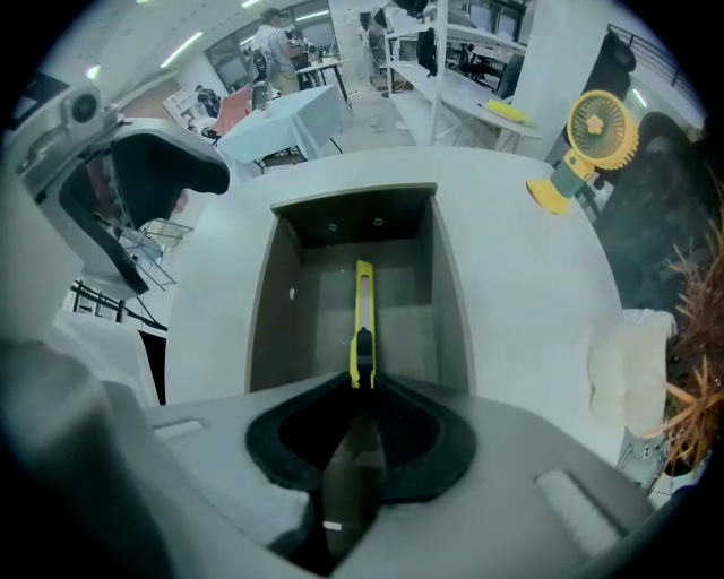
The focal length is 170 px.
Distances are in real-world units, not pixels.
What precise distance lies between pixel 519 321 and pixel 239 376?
0.248 m

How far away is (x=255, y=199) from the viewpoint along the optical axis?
20.0 cm

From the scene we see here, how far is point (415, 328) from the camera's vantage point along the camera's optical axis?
0.383 feet

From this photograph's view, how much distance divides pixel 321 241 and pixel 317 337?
0.078m

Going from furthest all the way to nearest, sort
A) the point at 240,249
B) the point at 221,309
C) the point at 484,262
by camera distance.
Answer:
the point at 240,249
the point at 221,309
the point at 484,262

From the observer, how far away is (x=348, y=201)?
104 mm

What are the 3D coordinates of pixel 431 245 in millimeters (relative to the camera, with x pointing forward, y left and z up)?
(109, -46, 30)

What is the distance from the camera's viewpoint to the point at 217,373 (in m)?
0.131

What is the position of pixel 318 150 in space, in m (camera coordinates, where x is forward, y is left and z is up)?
(0.756, 0.238, 0.748)

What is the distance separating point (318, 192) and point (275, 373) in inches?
7.41

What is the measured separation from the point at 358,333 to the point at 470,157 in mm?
263

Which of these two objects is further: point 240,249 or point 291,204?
point 240,249

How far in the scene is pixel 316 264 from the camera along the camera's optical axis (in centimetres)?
14.2

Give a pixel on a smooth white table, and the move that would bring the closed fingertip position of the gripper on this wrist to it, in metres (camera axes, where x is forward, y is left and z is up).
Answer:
[509, 260], offset (0.021, -0.141, 0.080)

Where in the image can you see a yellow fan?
[588, 130]

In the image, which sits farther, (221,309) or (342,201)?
(221,309)

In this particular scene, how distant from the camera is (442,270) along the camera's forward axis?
9.4 cm

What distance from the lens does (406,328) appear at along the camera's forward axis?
0.118m

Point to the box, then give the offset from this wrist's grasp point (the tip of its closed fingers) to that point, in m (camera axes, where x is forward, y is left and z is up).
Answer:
(263, 317), offset (-0.014, 0.052, 0.037)

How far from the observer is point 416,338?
0.114 metres
